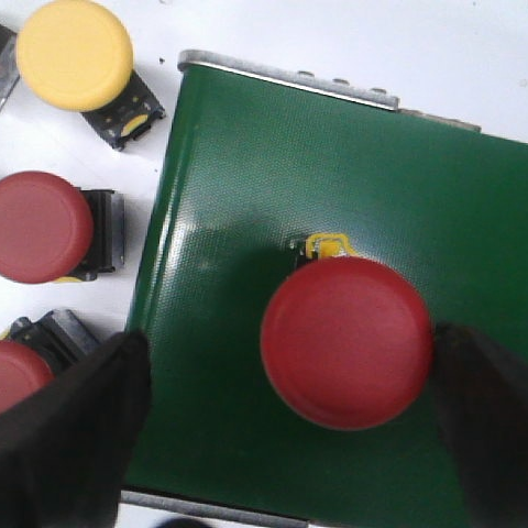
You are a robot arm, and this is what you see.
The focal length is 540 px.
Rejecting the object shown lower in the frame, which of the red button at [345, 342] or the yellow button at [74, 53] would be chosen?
The yellow button
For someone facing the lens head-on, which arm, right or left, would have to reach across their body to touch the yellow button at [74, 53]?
Left
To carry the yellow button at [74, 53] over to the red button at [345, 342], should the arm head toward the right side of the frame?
Yes
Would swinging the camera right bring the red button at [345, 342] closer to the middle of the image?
Yes
